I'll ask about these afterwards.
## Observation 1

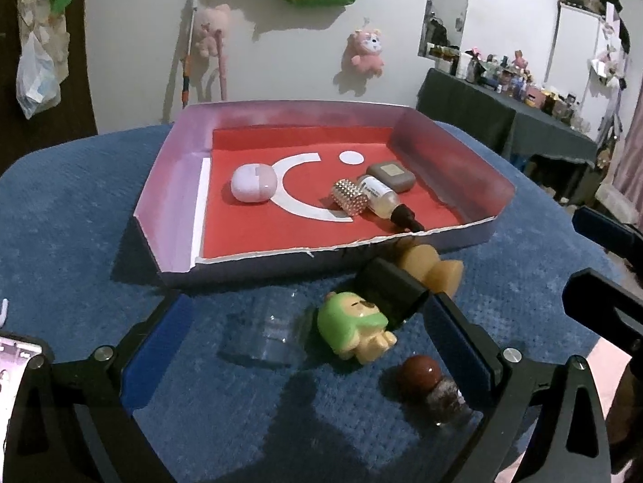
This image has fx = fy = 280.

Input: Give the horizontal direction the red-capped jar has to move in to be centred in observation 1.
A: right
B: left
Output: B
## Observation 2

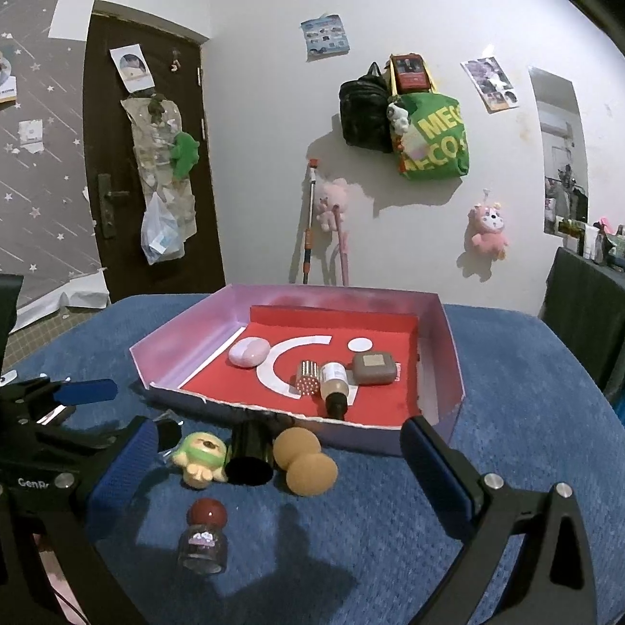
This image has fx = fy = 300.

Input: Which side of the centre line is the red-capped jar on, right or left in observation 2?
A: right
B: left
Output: B
